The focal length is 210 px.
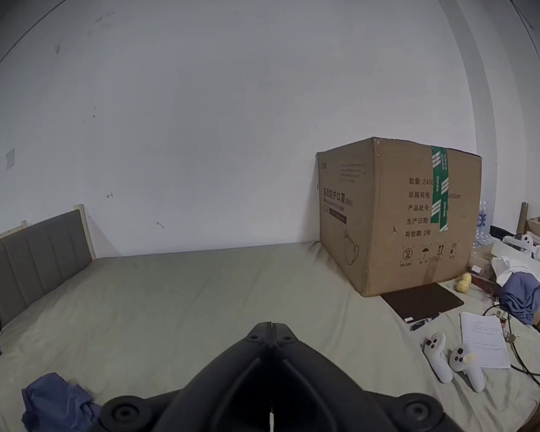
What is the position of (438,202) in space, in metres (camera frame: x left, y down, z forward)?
(-0.543, -0.056, 0.545)

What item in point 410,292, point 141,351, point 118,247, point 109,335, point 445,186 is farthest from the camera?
point 118,247

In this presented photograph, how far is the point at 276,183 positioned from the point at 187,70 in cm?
82.7

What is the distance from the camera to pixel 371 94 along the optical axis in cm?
100.1

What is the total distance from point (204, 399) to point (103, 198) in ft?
4.76

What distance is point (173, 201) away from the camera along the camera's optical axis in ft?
3.61

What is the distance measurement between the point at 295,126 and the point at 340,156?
39.1 cm

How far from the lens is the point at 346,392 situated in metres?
0.05

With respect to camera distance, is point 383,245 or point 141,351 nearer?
point 141,351

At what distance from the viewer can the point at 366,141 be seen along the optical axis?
0.54m

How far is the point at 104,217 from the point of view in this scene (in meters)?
1.09

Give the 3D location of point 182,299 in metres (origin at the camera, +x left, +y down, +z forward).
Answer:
(0.303, 0.282, 0.647)

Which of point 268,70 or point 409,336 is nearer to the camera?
point 409,336

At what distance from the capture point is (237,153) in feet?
3.50

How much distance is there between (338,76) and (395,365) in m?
1.28

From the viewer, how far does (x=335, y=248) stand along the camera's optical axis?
2.940 feet

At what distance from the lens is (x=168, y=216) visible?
111.4cm

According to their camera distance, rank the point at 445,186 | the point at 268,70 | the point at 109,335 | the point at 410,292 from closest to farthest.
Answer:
1. the point at 109,335
2. the point at 445,186
3. the point at 410,292
4. the point at 268,70

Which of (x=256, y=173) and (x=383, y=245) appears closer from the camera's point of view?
(x=383, y=245)

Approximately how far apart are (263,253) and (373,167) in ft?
2.21

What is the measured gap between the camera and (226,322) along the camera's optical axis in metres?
0.53

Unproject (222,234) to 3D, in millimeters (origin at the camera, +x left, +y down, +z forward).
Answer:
(262, 101, 1148)

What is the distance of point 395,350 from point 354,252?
370 mm
